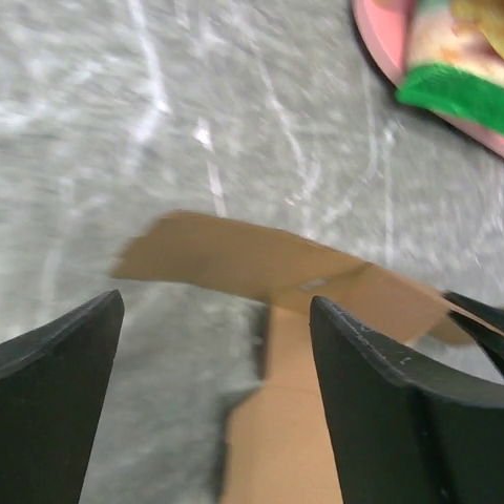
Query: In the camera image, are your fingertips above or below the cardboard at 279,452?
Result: above
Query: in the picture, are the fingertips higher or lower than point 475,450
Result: higher
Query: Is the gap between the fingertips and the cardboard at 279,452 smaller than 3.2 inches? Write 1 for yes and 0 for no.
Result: 0
